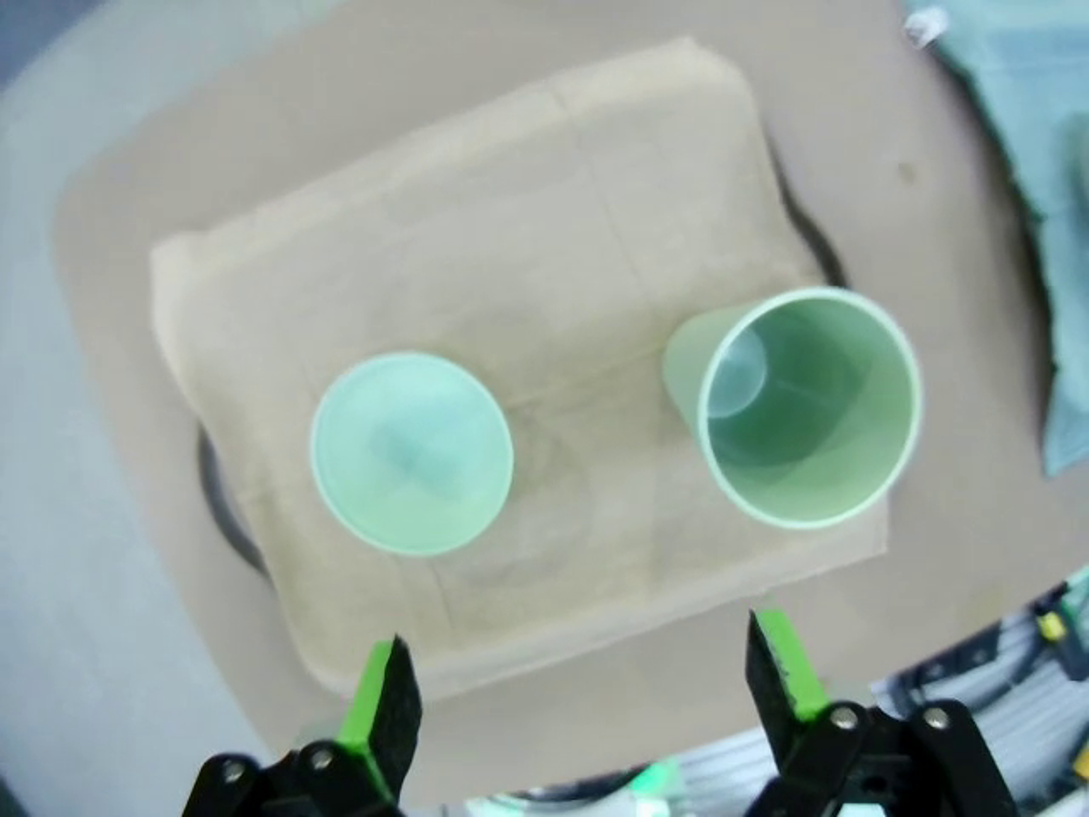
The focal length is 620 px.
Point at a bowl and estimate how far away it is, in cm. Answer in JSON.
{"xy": [409, 451], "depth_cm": 37.0}
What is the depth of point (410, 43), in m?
0.338
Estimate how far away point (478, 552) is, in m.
0.387
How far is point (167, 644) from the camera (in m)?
1.391
